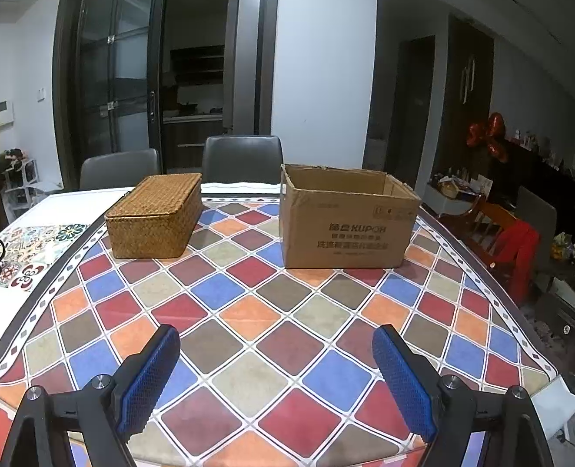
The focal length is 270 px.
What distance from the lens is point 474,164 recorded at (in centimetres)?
236.7

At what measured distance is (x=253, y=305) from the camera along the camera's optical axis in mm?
386

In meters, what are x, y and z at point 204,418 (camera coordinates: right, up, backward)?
(-0.087, -0.193, -0.222)

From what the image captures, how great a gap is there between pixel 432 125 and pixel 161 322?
3.002m

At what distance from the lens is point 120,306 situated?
0.349 meters

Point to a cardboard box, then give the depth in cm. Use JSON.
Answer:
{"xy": [346, 228], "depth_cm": 43.9}

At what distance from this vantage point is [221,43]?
2.816 metres

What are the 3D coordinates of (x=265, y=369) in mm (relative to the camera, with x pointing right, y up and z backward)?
(-26, -162, -290)

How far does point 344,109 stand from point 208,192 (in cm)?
109.5

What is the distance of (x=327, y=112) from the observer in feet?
4.848

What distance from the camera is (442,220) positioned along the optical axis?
910 millimetres

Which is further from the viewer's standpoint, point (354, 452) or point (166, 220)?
point (166, 220)

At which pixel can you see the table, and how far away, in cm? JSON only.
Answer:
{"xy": [492, 307], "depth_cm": 40.1}

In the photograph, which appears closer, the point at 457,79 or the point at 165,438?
the point at 165,438

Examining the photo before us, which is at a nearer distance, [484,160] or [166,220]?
[166,220]

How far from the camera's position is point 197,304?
14.82 inches

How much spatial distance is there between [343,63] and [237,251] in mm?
1399

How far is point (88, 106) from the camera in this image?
1.342 m

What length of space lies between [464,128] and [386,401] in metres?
2.927

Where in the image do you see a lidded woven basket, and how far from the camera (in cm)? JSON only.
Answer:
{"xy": [155, 215], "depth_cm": 43.3}
